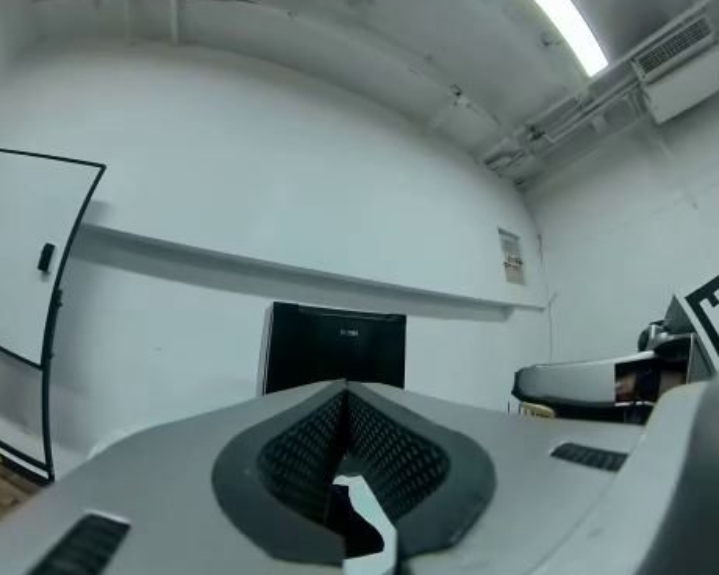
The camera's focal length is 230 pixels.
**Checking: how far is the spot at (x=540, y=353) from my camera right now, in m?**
About 2.259 m.

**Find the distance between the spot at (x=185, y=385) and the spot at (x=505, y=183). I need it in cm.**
About 349.5 cm apart.

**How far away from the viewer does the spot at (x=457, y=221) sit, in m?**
The camera is 1.796 m from the spot at (x=457, y=221).

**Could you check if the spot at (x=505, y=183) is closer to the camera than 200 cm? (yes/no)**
no

